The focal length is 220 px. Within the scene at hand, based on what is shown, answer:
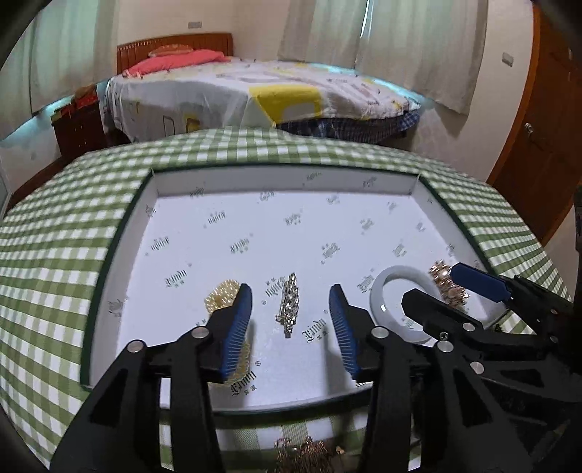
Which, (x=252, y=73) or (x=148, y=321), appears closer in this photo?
(x=148, y=321)

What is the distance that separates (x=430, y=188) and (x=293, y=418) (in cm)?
28.5

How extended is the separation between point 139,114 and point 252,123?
82.8 centimetres

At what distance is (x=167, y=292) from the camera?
14.5 centimetres

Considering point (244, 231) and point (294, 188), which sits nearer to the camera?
point (244, 231)

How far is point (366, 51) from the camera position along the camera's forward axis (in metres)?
1.19

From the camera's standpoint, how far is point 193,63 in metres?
1.34

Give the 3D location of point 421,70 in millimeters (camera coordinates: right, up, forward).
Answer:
(873, 1103, 1008)

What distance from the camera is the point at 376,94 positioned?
3.159ft

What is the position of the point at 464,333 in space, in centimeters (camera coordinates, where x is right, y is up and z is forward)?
(7.9, -4.5, 7.2)

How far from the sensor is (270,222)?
210 mm

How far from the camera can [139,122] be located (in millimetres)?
808

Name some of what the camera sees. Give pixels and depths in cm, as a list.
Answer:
- shallow white printed-paper tray (120, 291): 12.9 cm
- sparkly rhinestone clip (288, 304): 15.1 cm

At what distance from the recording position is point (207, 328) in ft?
0.26

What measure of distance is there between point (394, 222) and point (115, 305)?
276 mm

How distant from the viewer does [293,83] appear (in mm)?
503

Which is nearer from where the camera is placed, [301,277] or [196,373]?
[196,373]

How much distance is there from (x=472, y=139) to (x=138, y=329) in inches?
72.38
